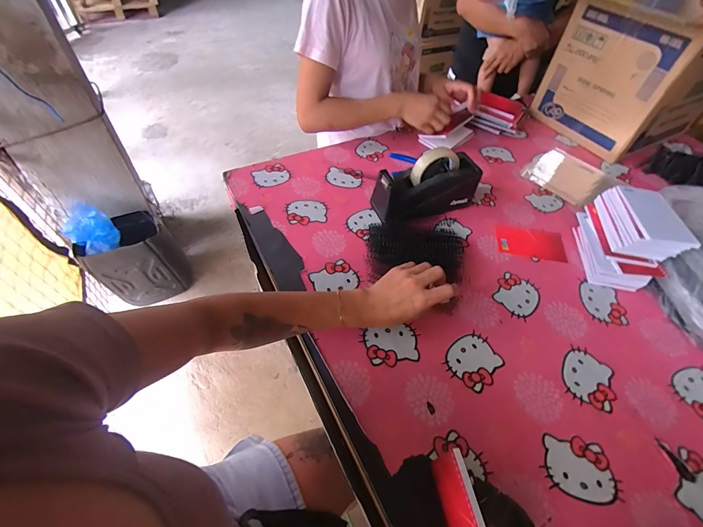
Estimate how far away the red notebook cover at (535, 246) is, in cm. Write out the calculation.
Opposite edges: (496, 239), (564, 248)
Real span: about 13.3 cm
Span in pixels = sqrt((564 - 496)^2 + (248 - 239)^2) = 69 px
Focal length: about 340 px
Distance = focal length * real span / span in pixels = 340 * 13.3 / 69 = 65.5 cm
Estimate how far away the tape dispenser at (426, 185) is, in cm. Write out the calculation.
Opposite edges: (370, 203), (480, 169)
Real span: about 22.4 cm
Span in pixels = sqrt((480 - 370)^2 + (203 - 169)^2) = 115 px
Distance = focal length * real span / span in pixels = 340 * 22.4 / 115 = 66.2 cm
